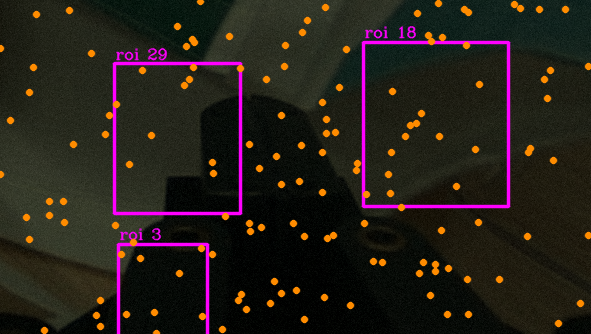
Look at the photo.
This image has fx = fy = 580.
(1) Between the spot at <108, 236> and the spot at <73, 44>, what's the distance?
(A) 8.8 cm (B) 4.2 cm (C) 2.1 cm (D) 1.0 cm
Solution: A
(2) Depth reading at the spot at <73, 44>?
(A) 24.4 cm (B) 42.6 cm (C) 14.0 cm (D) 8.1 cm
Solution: A
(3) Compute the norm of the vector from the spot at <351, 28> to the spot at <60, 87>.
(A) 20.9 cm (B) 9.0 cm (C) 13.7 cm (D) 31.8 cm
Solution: C
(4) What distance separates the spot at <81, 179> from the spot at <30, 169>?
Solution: 2.5 cm
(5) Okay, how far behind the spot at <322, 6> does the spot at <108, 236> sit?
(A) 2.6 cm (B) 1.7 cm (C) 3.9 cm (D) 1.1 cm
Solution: C
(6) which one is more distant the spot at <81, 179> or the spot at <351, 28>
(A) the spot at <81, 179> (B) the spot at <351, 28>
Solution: A
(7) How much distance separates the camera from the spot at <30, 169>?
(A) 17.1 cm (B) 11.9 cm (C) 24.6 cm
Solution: C
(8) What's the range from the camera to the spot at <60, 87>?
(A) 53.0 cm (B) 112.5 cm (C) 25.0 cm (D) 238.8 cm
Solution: C
